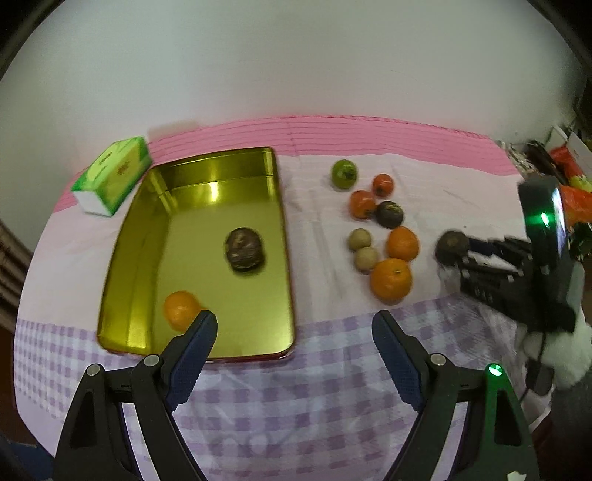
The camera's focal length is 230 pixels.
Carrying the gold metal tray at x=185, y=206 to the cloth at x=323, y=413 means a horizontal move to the right in the frame.
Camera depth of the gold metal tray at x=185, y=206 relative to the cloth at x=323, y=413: farther.
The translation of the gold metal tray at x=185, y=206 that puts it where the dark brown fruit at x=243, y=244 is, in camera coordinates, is 9.5cm to the right, 5.3cm down and 6.2cm back.
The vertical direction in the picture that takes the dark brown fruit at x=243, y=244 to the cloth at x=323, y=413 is down.
